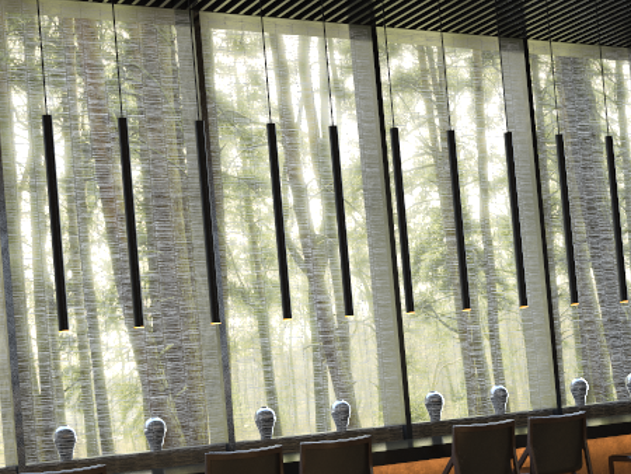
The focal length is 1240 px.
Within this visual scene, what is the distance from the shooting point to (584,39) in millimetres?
10795

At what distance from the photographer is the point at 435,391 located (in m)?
9.79

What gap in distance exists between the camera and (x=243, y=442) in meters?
8.97

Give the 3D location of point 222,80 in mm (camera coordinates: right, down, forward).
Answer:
(-680, -1142, 9344)

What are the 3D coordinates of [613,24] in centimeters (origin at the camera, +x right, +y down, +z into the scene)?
(249, -177, 1044)

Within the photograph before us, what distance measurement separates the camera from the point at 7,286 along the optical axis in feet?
27.3

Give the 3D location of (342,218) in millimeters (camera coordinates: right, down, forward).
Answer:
(182, -120, 8192)

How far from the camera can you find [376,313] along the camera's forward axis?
9.93m

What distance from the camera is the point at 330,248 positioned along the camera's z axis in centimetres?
2440

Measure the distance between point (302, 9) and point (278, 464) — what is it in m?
3.86

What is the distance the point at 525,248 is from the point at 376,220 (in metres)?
1.39

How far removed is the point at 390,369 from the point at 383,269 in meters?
0.79

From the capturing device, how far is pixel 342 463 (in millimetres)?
7036

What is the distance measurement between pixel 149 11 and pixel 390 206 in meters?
2.33

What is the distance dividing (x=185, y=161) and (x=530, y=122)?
314cm

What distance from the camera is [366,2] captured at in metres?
9.36

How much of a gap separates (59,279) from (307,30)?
3.40 m

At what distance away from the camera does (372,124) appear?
390 inches
